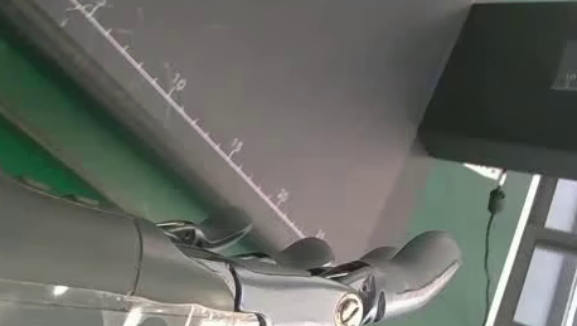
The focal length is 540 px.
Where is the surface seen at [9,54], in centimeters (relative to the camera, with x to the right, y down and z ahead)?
(-11.6, -4.6, 22.8)

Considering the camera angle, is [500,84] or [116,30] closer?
[116,30]

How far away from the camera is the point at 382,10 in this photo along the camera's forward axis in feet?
1.254

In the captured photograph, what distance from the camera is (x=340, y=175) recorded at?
371mm

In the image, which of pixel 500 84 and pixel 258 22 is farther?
pixel 500 84

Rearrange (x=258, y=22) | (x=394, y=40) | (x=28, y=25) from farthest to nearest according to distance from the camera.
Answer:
(x=394, y=40) > (x=258, y=22) > (x=28, y=25)

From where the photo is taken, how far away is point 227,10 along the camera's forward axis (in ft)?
0.897

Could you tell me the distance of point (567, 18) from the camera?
44.7 centimetres

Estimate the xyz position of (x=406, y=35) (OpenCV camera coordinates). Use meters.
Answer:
(0.092, -0.100, 0.414)

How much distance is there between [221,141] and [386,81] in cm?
16.5

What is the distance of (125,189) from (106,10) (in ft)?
0.322

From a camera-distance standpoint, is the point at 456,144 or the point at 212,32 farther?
the point at 456,144

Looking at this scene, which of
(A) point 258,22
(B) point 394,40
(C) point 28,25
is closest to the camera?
(C) point 28,25

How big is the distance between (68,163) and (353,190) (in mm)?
195

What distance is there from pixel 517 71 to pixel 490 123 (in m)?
0.057

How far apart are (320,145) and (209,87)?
10.1 cm

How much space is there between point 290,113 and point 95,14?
0.133 m

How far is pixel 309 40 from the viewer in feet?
1.071

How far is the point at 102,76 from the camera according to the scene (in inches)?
9.02

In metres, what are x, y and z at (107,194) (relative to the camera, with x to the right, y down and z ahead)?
(-0.091, 0.015, 0.281)

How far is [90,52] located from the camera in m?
0.222

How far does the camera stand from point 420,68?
0.437 m

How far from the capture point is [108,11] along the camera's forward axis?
225mm
